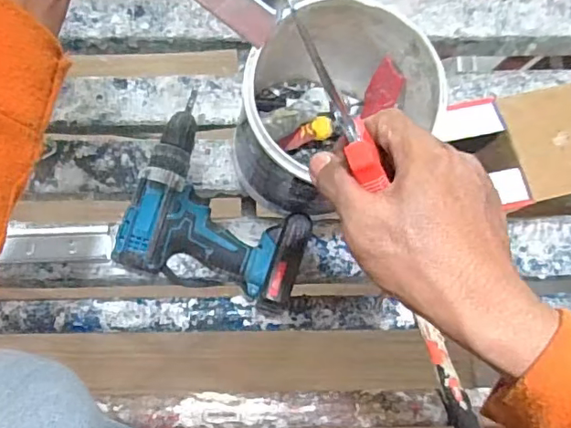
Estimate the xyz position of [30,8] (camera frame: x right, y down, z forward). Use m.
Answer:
(-0.122, -0.099, 0.240)

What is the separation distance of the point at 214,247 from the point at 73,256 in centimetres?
17.0

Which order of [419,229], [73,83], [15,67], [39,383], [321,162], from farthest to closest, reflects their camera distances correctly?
[73,83]
[321,162]
[419,229]
[15,67]
[39,383]

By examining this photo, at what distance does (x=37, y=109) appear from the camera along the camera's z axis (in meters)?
0.26

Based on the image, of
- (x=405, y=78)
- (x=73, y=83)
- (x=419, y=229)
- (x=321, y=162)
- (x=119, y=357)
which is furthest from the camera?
(x=119, y=357)

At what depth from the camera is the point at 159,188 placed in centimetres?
58.4

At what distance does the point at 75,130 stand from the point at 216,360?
173.3cm

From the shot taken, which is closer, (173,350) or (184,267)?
(184,267)

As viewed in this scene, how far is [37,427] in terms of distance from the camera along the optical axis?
0.613 feet

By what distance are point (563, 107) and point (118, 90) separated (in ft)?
1.70

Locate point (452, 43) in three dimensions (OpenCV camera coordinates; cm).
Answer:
(22.0, -23.0, 75.7)

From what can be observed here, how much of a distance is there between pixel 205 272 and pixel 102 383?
181.7 centimetres

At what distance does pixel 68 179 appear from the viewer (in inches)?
24.49

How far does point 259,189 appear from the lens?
634 millimetres

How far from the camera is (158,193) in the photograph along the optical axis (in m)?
0.58

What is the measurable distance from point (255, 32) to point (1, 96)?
0.410 ft

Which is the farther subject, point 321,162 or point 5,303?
point 5,303

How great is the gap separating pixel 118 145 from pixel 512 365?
51.6cm

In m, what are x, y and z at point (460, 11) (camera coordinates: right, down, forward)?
(0.231, -0.272, 0.758)

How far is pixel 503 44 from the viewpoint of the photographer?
2.521ft

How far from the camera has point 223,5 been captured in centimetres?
24.3

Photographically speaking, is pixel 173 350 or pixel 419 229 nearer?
pixel 419 229

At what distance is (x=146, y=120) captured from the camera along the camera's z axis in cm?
65.4
